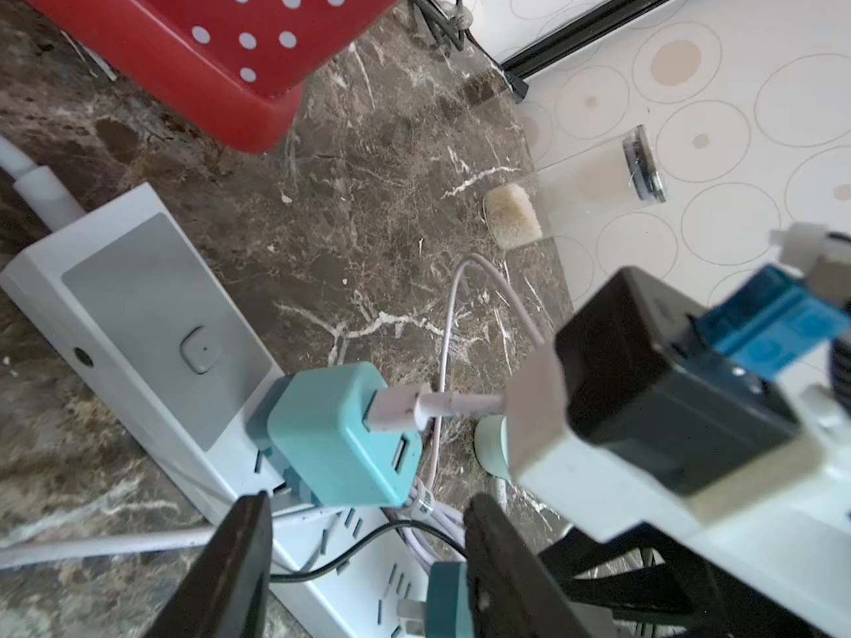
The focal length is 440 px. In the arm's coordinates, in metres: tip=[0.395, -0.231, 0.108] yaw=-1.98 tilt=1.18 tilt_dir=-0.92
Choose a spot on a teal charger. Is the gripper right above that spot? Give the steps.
Teal charger: at (354, 466)
Going straight down, the gripper lands at: (153, 513)
Error right in the picture ~ 0.028 m
Error up in the picture ~ 0.012 m
Picture right, in the arm's axes = (cos(yaw), sin(yaw)) = (cos(-1.98), sin(-1.98)) = (-0.398, -0.917)
Picture up, in the arm's axes = (-sin(yaw), cos(yaw)) = (0.917, -0.398)
Move = error right * picture right + error up * picture up = 0.028 * (-0.398, -0.917) + 0.012 * (0.917, -0.398) = (0.000, -0.030) m
Target = tip + move = (0.395, -0.231) + (0.000, -0.030) = (0.395, -0.261) m
Length of the move = sqrt(0.000**2 + (-0.030)**2) = 0.030 m
Lined up (within 0.02 m)? 0.030 >= 0.02, so no
